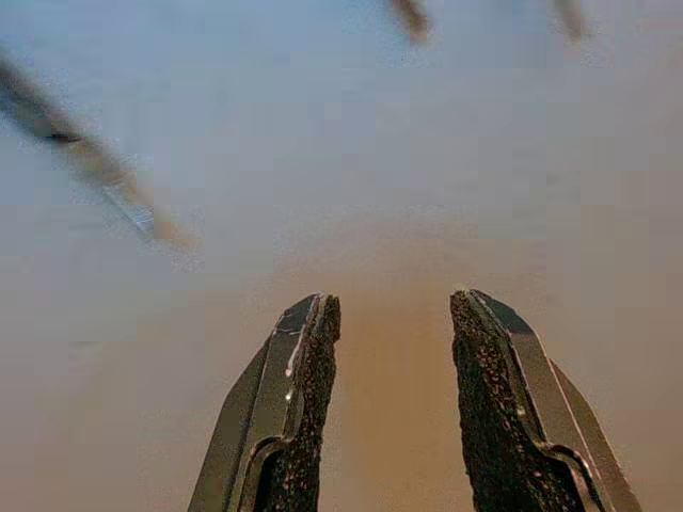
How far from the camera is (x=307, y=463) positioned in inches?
2.92

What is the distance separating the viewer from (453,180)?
0.553 ft

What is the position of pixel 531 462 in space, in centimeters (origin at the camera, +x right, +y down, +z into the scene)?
(2.8, 3.2, 6.6)

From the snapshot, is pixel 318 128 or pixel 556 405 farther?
pixel 318 128

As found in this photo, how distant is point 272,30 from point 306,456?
12.8 cm

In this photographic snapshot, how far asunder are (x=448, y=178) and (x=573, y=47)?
0.066 meters

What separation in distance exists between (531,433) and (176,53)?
14.3 centimetres

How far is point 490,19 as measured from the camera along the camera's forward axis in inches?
5.98

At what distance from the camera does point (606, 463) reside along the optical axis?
0.062 meters

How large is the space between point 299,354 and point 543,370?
0.043 metres

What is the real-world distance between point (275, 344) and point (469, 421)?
4.4 centimetres

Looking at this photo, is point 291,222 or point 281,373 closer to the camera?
point 281,373

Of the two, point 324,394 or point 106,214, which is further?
point 106,214

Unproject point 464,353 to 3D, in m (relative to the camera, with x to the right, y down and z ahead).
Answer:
(0.026, 0.022, 0.096)

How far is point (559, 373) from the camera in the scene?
73 millimetres

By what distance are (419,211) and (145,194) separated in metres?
0.099

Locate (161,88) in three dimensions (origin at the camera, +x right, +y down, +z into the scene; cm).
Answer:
(-6.0, -5.4, 14.0)

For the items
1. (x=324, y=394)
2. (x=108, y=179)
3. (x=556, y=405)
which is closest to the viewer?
(x=556, y=405)

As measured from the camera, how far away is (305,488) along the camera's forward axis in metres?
0.071

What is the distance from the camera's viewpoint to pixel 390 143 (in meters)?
0.161

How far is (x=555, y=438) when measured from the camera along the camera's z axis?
6.5cm

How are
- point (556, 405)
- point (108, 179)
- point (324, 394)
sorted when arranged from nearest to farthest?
point (556, 405) < point (324, 394) < point (108, 179)

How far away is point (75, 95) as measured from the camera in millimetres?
135
